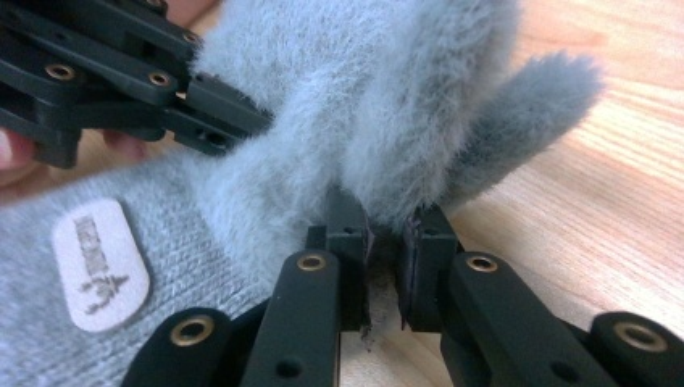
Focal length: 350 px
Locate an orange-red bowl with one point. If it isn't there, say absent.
absent

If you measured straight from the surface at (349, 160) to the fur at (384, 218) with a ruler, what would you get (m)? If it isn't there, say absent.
0.017 m.

